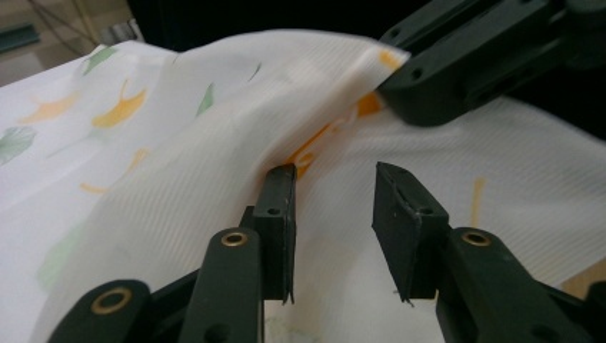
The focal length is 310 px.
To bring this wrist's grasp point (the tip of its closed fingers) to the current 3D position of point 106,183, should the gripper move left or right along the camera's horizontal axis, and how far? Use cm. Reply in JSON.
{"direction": "left", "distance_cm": 14.4}

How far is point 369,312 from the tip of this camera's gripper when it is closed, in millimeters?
68

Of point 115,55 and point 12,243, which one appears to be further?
point 115,55

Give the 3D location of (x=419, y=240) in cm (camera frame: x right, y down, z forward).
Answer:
(2.5, 1.5, 6.6)

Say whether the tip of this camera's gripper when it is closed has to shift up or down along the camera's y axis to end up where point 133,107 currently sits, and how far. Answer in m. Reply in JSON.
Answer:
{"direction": "up", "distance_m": 0.064}

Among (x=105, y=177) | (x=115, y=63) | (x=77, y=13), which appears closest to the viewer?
(x=105, y=177)

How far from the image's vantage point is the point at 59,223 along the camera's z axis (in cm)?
18.7

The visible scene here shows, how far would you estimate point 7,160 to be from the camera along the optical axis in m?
0.23

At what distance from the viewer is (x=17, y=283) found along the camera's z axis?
0.524ft

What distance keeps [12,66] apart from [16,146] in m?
2.00

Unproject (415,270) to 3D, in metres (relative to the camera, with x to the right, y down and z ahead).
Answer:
(0.024, 0.022, 0.068)

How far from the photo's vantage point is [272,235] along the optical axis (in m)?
0.07

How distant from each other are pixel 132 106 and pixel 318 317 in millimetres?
245

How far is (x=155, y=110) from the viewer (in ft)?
0.87

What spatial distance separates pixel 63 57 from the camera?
1.40 meters

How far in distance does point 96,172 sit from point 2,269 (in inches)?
2.99

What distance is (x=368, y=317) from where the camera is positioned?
0.14 metres

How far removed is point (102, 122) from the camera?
0.857 feet

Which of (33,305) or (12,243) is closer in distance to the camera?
(33,305)

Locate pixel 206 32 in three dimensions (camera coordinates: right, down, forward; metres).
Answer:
(-0.351, -0.504, 1.115)

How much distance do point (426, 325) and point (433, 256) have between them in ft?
0.29

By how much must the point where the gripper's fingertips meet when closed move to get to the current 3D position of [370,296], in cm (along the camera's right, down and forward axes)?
(2.2, 5.1, 3.2)

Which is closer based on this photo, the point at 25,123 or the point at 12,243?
the point at 12,243

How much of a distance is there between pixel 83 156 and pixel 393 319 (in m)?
0.24

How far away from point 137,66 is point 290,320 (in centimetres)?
32.1

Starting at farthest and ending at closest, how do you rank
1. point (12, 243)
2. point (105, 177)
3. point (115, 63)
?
point (115, 63) > point (105, 177) > point (12, 243)

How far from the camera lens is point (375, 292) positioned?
0.480 ft
